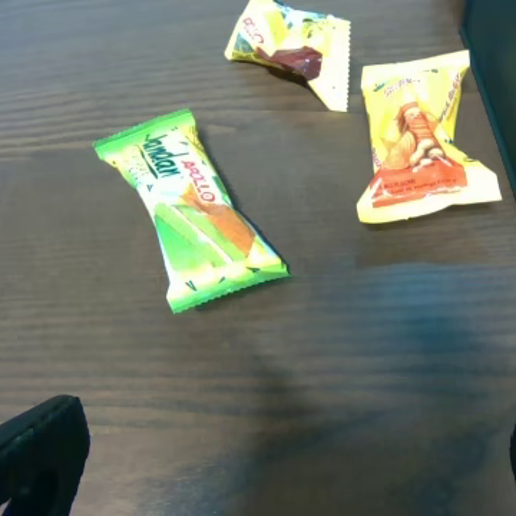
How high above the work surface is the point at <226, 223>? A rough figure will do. 26 mm
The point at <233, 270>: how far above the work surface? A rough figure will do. 22 mm
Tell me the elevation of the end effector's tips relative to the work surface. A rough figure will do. 99 mm
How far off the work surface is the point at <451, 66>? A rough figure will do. 30 mm
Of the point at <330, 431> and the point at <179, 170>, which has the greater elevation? The point at <179, 170>
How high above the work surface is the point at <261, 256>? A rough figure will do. 21 mm
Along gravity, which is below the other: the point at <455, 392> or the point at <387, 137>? The point at <455, 392>
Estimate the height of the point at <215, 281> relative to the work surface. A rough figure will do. 21 mm
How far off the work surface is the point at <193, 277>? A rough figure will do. 23 mm
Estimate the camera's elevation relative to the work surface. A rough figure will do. 197 mm
